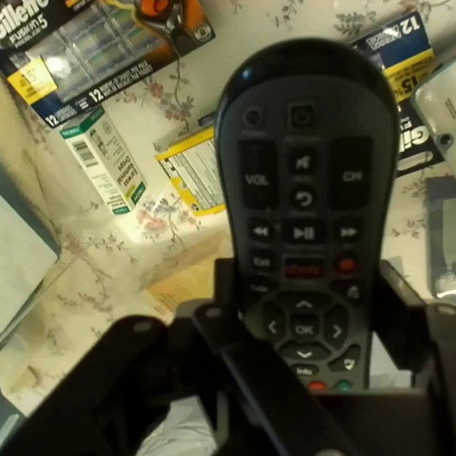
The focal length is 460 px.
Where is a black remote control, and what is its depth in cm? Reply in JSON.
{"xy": [306, 215], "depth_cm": 13.5}
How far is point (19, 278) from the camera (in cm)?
41.3
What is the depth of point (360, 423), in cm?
8.8
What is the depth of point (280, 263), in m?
0.14
